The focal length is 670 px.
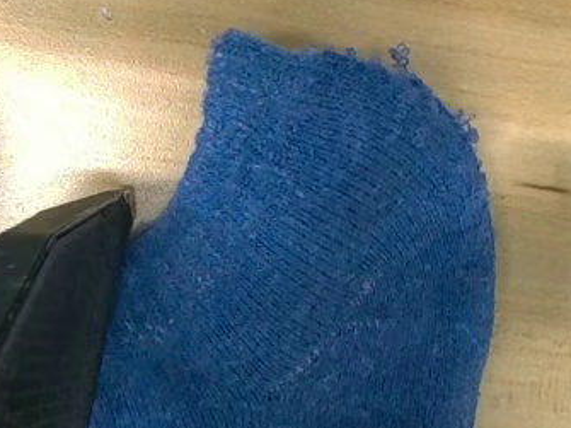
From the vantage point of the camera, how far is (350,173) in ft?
0.336

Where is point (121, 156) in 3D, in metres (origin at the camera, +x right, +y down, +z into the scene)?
(-0.026, -0.009, 0.107)

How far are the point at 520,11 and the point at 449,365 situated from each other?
0.199 ft

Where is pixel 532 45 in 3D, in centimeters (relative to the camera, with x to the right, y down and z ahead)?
(4.3, -2.9, 11.1)

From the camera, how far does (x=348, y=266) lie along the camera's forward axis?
105 mm

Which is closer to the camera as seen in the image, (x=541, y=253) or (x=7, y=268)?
(x=7, y=268)

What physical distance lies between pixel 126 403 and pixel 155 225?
26 mm

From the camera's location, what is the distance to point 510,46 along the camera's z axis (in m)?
0.111

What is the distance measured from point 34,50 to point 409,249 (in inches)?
2.62

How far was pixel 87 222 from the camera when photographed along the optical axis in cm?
8.3

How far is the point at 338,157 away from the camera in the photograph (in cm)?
10.2

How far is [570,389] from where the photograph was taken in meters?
0.126

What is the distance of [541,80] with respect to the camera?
113 millimetres

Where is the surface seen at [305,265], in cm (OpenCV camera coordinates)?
(0.3, 0.8, 10.4)

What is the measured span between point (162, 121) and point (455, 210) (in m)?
0.049

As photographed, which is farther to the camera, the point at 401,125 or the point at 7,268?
the point at 401,125

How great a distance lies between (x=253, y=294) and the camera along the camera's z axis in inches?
4.09

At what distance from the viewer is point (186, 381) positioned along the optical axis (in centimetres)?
10.5

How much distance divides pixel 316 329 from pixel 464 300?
0.082ft

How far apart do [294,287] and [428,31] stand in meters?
0.047
